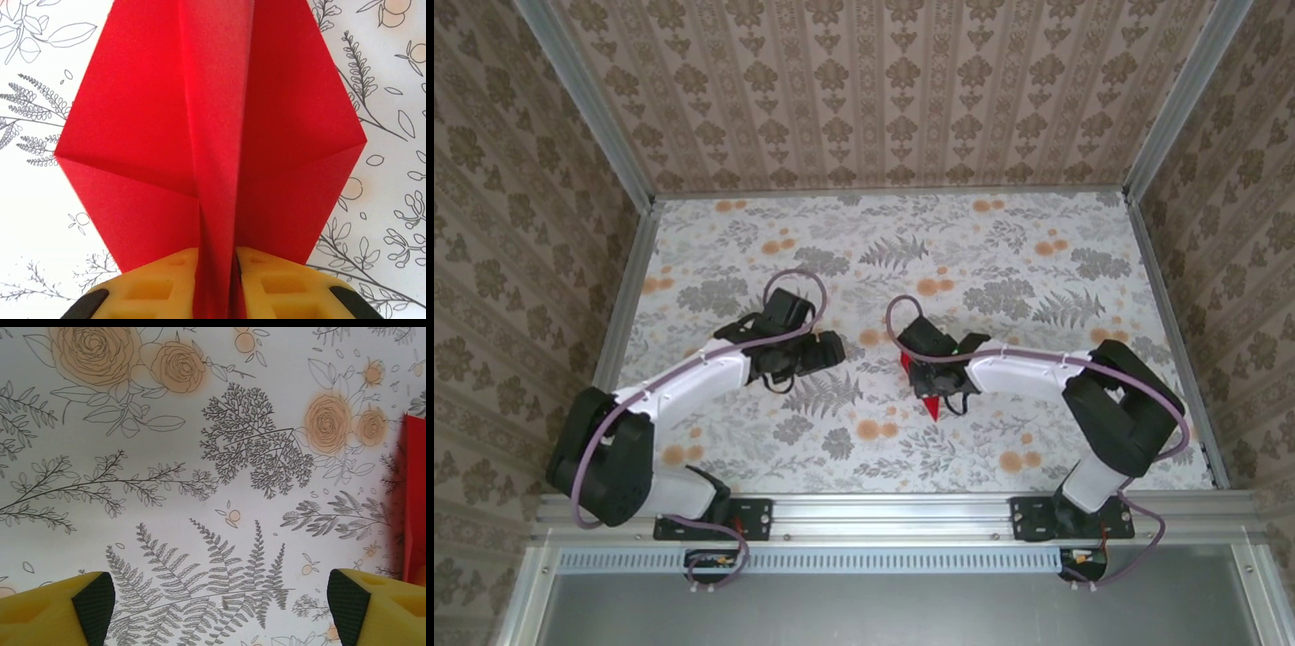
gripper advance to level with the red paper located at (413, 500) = 11.2 cm
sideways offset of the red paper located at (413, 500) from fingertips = right 15.7 cm
